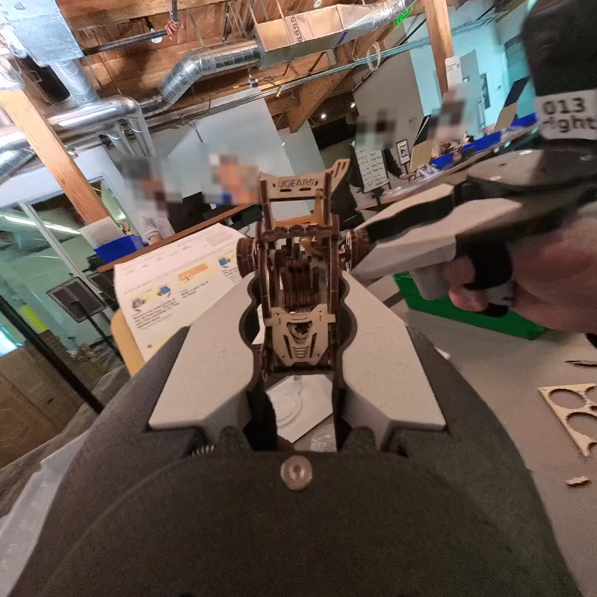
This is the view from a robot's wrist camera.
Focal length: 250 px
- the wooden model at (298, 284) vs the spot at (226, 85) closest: wooden model at (298, 284)
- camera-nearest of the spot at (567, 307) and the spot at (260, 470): spot at (260, 470)
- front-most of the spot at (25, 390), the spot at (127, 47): spot at (25, 390)
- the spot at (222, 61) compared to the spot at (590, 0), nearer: spot at (590, 0)
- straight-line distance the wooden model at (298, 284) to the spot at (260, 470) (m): 0.1
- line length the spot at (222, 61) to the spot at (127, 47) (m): 1.3
